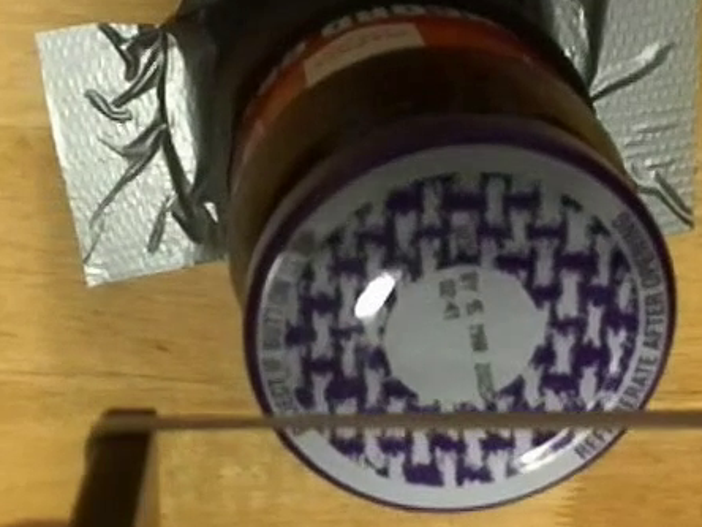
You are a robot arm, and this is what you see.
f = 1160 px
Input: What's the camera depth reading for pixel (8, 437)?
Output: 33.1 centimeters
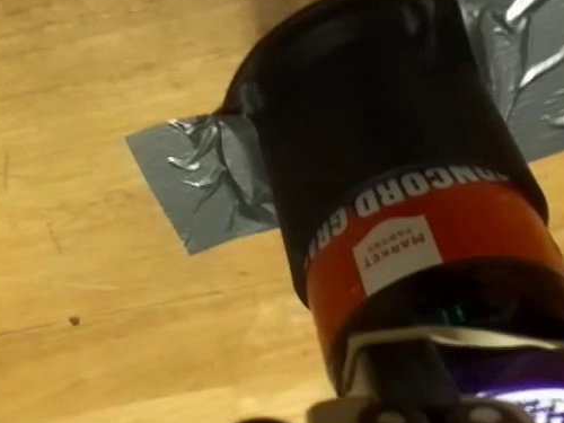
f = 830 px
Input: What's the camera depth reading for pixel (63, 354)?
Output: 37.5 centimeters
